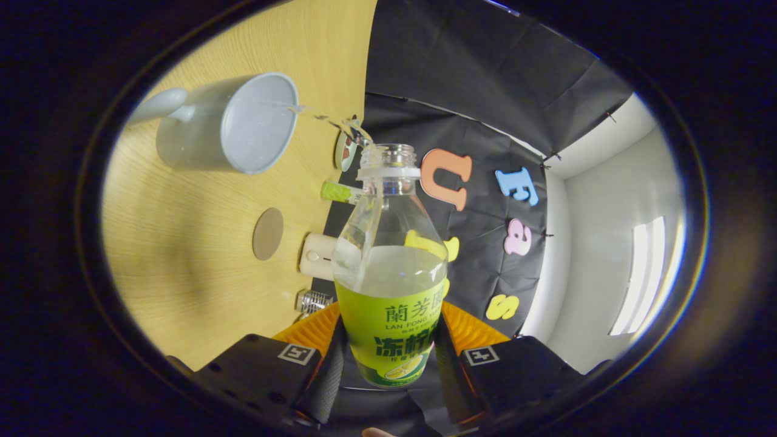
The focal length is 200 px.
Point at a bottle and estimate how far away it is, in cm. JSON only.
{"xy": [390, 269], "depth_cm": 8.6}
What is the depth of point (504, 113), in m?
0.849
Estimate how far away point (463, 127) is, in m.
0.945
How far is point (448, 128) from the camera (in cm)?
91.7
